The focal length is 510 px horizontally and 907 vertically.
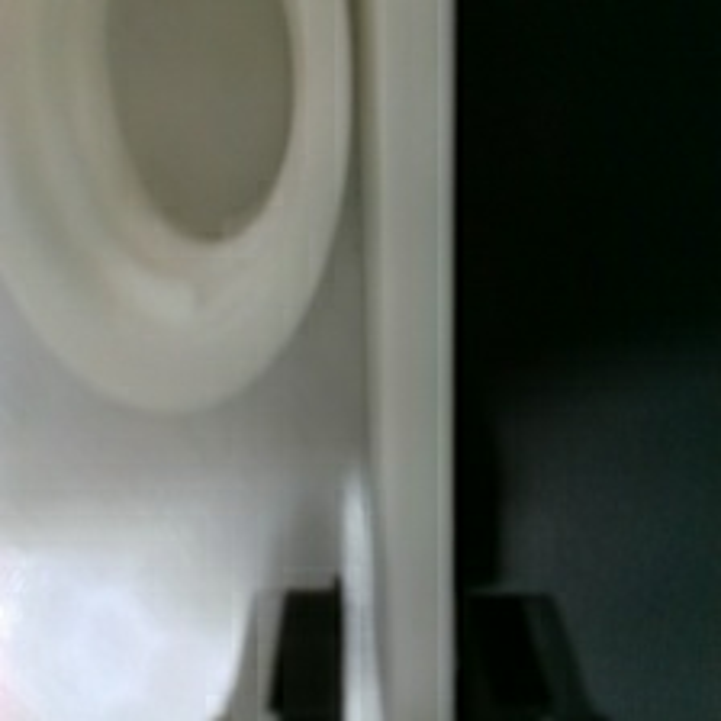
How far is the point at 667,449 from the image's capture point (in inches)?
3.63

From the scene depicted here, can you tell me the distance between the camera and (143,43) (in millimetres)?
71

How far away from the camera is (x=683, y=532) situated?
0.10 m

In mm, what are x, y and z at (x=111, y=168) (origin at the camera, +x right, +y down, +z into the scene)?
(-36, -15, 73)

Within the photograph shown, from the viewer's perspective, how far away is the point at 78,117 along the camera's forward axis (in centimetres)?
7.0

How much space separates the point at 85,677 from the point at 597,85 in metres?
0.10

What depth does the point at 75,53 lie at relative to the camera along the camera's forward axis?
68 millimetres

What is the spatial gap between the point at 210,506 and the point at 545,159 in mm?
63

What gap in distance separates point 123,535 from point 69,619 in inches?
0.53

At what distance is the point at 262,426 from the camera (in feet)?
0.27

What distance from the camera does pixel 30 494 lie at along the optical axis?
0.269 ft

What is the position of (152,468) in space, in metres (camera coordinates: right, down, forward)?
(-0.035, 0.010, 0.083)

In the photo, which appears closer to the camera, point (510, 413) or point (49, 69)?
point (49, 69)

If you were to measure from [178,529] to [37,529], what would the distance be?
2.2cm

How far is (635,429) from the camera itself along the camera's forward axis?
0.298 ft

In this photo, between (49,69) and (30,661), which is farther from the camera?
(30,661)
